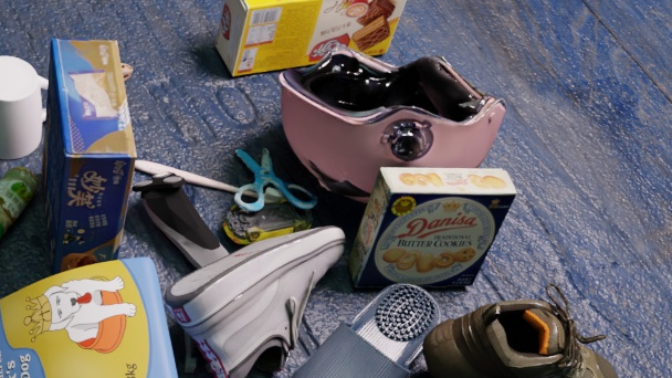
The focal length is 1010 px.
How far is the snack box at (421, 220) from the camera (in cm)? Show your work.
Opposite edges: (355, 286), (507, 173)
Physical size parallel to the image plane ~ 20.7 cm
Size in pixels = sqrt((507 - 355)**2 + (286 - 173)**2) = 189 px
Distance from the camera = focal length * physical size / size in pixels = 1010 * 20.7 / 189 = 110.6 cm
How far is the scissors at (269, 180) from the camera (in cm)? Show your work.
Opposite edges: (234, 200), (317, 200)
Physical size parallel to the image plane ~ 9.6 cm
Size in pixels = 317 - 234 = 83 px
Distance from the camera = focal length * physical size / size in pixels = 1010 * 9.6 / 83 = 116.8 cm
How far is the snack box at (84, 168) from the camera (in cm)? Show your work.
Opposite edges: (93, 40), (85, 264)
Physical size parallel to the image plane ~ 23.0 cm
Size in pixels = sqrt((93 - 85)**2 + (264 - 40)**2) = 224 px
Distance from the camera = focal length * physical size / size in pixels = 1010 * 23.0 / 224 = 103.7 cm
